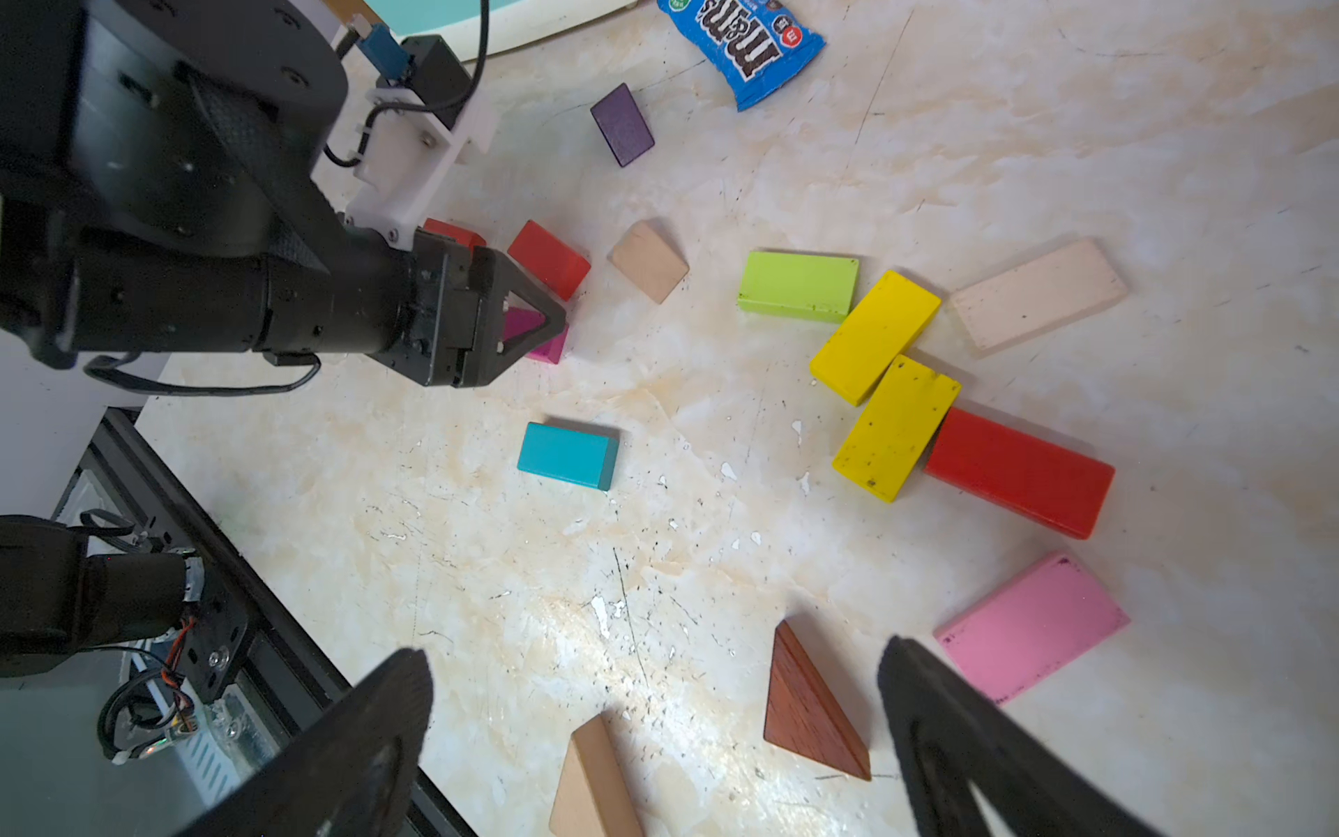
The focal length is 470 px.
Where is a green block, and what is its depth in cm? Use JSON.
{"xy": [792, 286], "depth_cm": 25.7}
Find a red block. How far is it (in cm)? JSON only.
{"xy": [1020, 472], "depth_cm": 19.9}
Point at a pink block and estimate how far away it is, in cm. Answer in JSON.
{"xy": [1029, 629], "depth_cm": 18.5}
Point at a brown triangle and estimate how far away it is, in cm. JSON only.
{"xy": [806, 725], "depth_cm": 19.3}
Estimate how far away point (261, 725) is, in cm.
34.1
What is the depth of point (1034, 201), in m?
0.235
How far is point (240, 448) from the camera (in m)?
0.438
